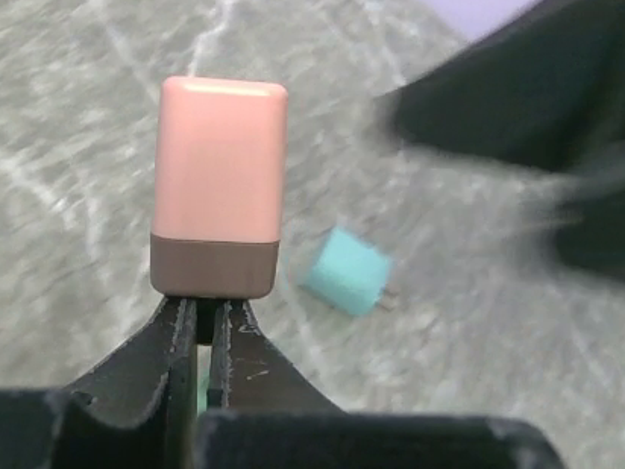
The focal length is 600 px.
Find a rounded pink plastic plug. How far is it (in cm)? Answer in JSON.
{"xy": [220, 179], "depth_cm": 11.7}
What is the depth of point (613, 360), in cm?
43.5
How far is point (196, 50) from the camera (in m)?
0.47
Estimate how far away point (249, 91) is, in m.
0.12
